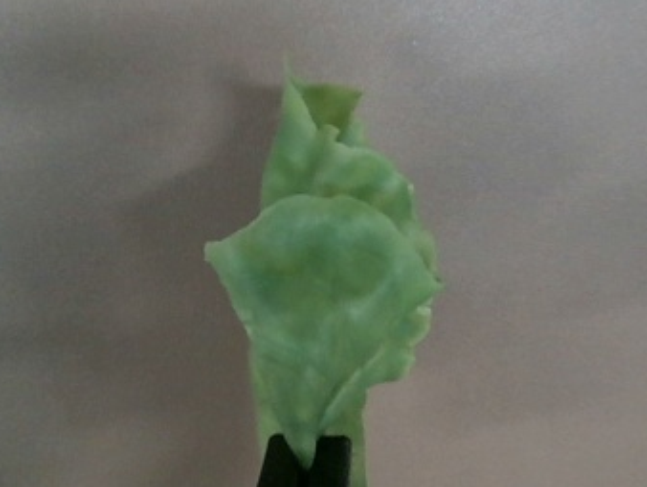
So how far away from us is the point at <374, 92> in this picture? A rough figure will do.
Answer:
~204 mm
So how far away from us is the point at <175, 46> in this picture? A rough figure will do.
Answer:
~199 mm
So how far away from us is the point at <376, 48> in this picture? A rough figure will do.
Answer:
~200 mm
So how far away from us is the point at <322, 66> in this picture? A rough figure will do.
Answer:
~201 mm
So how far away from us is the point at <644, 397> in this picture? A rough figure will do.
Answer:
~236 mm
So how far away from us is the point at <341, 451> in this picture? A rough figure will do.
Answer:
~155 mm
